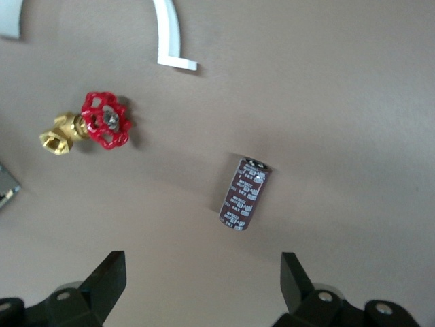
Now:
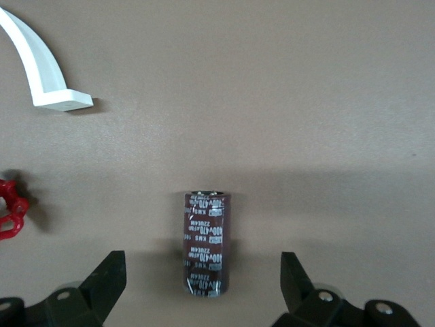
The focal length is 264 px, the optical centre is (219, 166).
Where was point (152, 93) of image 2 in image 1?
[241, 74]
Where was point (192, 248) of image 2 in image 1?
[234, 197]
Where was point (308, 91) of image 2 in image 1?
[362, 113]
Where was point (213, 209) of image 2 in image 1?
[258, 178]
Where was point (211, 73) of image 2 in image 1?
[292, 73]
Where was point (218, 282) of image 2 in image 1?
[243, 222]
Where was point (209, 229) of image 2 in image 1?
[250, 189]
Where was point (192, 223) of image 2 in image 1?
[240, 181]
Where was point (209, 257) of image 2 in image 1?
[243, 206]
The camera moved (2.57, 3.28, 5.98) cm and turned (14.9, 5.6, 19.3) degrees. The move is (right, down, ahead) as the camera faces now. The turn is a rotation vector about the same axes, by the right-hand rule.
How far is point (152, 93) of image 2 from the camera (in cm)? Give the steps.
Same point in image 1: (241, 74)
Lens distortion: small
With the camera's turn undone = (241, 74) rotated by (-14.9, -5.6, -19.3) degrees = (196, 147)
Shift in y = 147 − 93 = 54 px
Pixels from centre = 147 − 166 = -19 px
Depth = (focal length × move down − pixels from centre × move ahead) ÷ shift = (264 × 3.28 − (-19) × 5.98) ÷ 54 = (865.92 − (-113.62)) ÷ 54 = 979.54 ÷ 54 = 18.1 cm
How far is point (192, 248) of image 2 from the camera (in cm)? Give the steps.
Same point in image 1: (234, 197)
Lens distortion: small
With the camera's turn undone = (234, 197) rotated by (-14.9, -5.6, -19.3) degrees = (231, 266)
Shift in x = 231 − 192 = 39 px
Pixels from centre = 231 − 219 = 12 px
Depth = (focal length × move right − pixels from centre × move ahead) ÷ shift = (264 × 2.57 − 12 × 5.98) ÷ 39 = (678.48 − 71.76) ÷ 39 = 606.72 ÷ 39 = 15.6 cm
